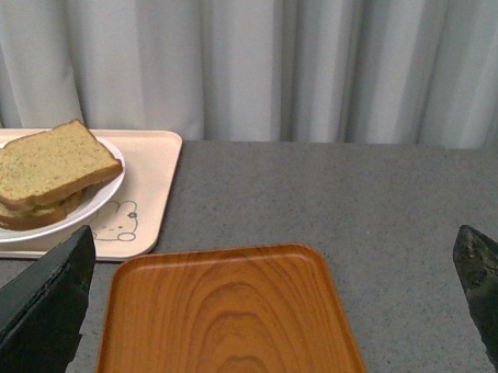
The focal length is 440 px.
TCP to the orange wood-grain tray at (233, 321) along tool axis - 186 mm
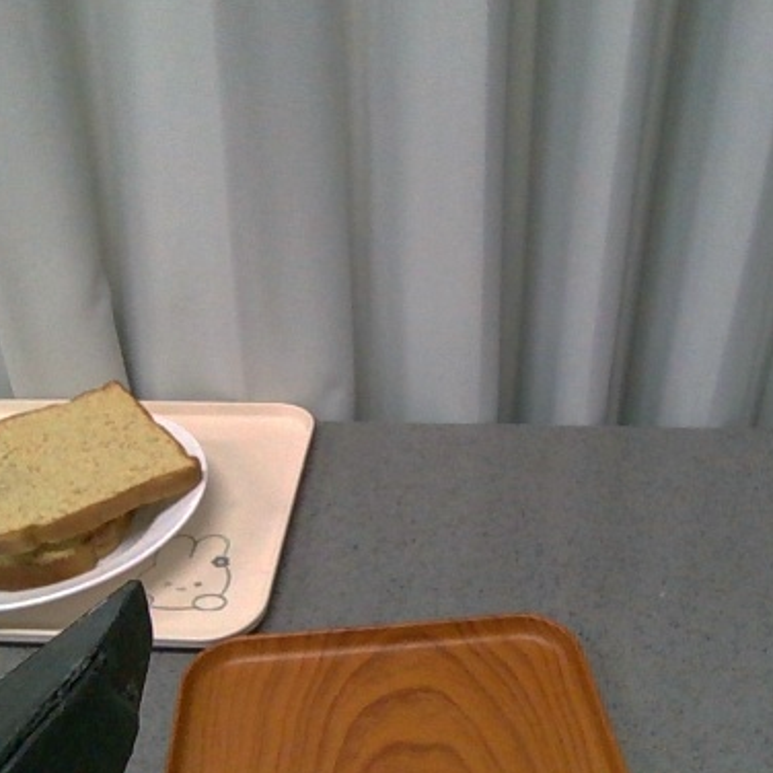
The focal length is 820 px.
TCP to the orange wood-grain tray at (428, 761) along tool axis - 186 mm
